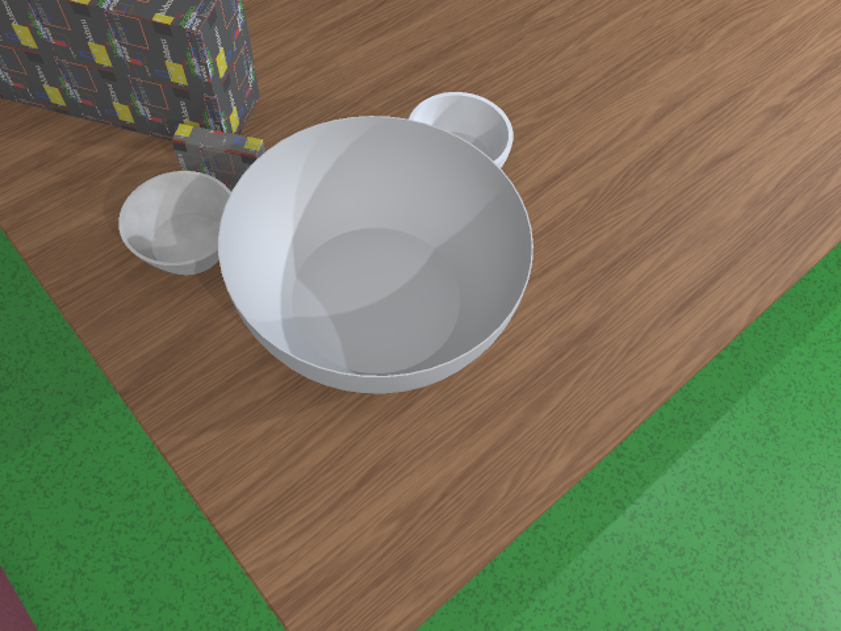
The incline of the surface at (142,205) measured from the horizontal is 70 degrees.
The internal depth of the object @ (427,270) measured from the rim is 10 cm.
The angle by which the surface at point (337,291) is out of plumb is 90 degrees.
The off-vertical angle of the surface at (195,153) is 0 degrees.
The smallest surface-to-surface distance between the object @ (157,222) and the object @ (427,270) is 2 cm.
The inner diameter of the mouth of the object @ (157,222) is 10 cm.
